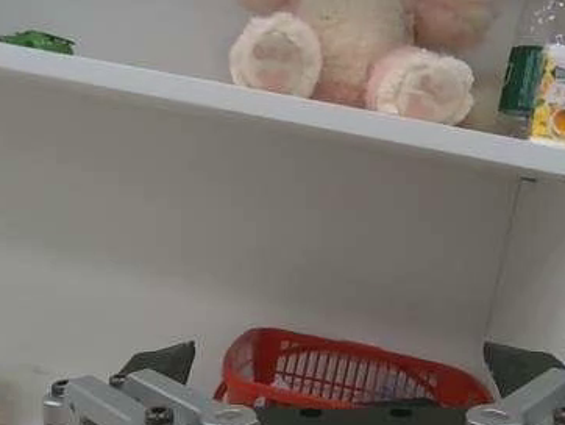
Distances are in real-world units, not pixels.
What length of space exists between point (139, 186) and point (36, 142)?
0.430 feet

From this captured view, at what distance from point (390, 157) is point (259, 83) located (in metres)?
0.239

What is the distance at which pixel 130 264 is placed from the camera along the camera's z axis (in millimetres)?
705

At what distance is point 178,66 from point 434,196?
12.38 inches

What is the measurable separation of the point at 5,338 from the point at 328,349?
1.254ft

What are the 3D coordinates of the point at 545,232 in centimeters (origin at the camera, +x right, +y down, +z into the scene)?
(22.9, 1.7, 52.0)

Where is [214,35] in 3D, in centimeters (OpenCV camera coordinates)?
(-7.4, -19.4, 67.3)

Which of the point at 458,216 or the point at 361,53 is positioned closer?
the point at 361,53

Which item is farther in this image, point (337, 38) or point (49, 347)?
point (49, 347)

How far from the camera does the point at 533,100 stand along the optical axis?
0.485m

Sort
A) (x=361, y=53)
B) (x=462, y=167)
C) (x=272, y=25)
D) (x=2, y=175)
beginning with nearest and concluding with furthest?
(x=272, y=25) < (x=361, y=53) < (x=462, y=167) < (x=2, y=175)

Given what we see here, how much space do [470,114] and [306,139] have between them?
0.604ft

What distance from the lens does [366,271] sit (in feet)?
2.196

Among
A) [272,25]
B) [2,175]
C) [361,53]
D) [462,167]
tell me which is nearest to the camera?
[272,25]

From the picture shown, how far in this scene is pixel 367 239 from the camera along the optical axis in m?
0.667

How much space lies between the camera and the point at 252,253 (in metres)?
0.685

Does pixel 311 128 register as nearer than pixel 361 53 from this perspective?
Yes

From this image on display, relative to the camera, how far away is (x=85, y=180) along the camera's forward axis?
70.6 centimetres

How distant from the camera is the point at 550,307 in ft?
1.535

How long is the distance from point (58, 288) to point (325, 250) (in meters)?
0.313

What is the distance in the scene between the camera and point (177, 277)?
0.699 meters

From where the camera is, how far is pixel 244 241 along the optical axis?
68.6cm

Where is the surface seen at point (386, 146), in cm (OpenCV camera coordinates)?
(8.5, -5.4, 49.5)
